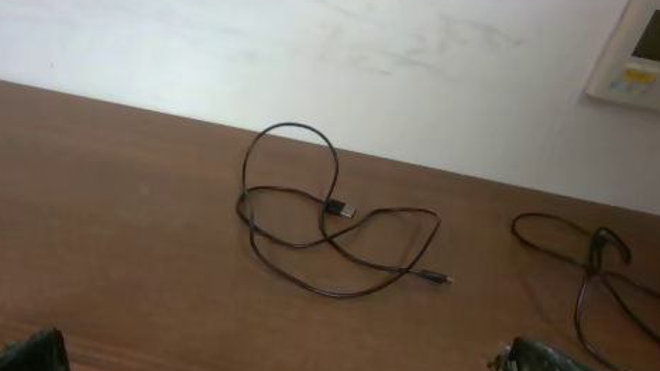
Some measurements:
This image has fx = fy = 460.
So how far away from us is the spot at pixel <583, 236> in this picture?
22.4 in.
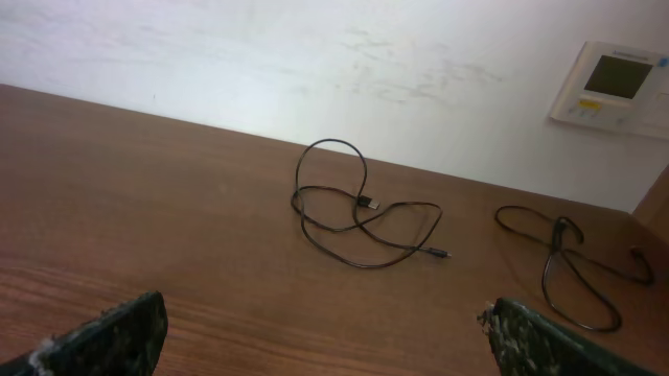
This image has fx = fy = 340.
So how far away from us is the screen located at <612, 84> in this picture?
20.7 in.
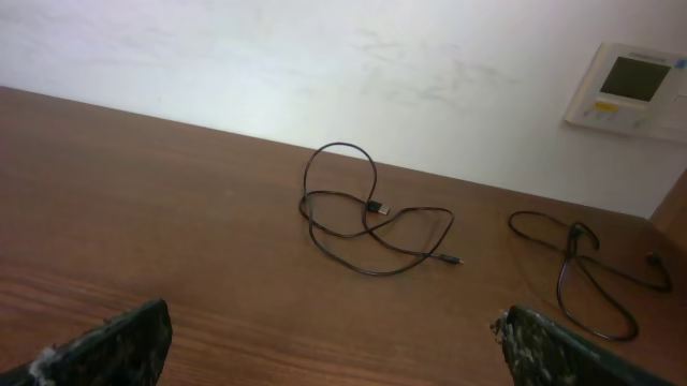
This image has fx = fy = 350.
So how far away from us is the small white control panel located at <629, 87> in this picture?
20.7 in.
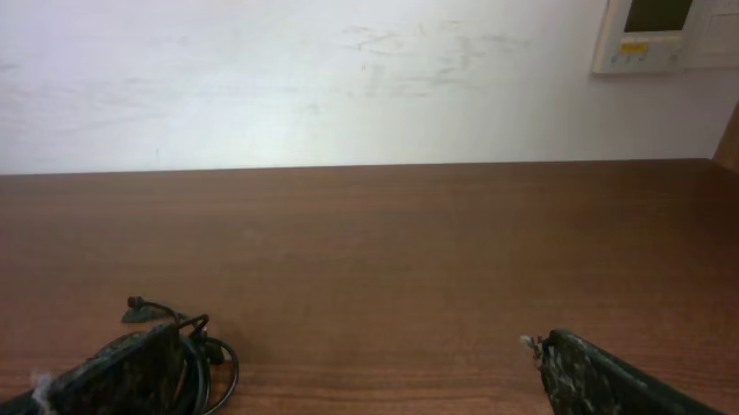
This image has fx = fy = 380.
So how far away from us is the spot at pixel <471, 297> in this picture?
13.9 in.
